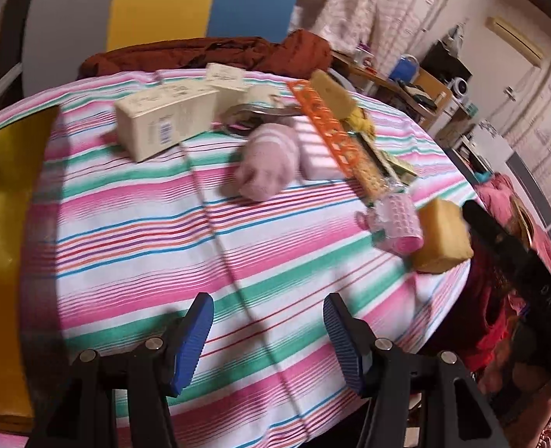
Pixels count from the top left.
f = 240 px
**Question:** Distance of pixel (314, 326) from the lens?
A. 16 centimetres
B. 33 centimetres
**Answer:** A. 16 centimetres

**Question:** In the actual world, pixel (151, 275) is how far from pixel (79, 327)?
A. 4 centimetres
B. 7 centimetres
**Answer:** B. 7 centimetres

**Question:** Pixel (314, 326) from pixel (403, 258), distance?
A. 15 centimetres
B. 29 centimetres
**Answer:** A. 15 centimetres

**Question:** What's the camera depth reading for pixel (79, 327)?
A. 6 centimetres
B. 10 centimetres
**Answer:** B. 10 centimetres

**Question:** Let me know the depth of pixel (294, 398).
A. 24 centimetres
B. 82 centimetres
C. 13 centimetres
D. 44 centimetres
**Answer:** C. 13 centimetres

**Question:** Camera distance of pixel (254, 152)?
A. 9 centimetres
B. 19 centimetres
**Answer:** B. 19 centimetres

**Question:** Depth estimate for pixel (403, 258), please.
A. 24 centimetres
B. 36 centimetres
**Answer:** A. 24 centimetres

